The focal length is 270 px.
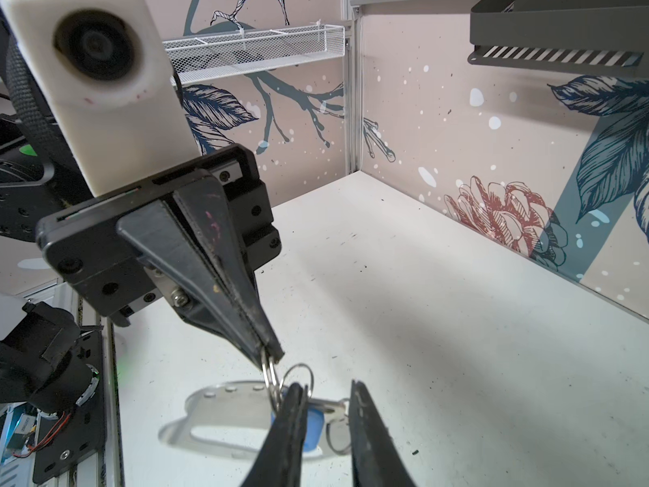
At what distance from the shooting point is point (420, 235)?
61.5cm

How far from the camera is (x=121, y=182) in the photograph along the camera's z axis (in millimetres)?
124

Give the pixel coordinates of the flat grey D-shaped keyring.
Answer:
(224, 405)

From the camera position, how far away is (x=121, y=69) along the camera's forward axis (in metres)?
0.094

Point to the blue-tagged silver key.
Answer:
(316,423)

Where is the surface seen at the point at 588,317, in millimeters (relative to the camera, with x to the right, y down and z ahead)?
(423, 110, 436)

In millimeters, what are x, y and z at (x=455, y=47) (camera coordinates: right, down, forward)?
(262, -368, 540)

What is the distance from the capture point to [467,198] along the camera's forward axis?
2.103ft

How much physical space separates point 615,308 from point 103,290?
66.5cm

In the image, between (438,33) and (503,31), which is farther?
(438,33)

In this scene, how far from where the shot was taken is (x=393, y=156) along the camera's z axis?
780 millimetres

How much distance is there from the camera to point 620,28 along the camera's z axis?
259 mm

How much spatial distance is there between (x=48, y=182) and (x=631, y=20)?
1.621ft

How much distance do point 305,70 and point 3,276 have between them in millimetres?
784

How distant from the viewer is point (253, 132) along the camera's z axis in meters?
0.702

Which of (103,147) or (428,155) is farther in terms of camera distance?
(428,155)

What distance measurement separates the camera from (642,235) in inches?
16.59

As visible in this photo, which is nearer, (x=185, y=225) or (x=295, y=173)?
(x=185, y=225)

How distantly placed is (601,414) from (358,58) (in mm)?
819
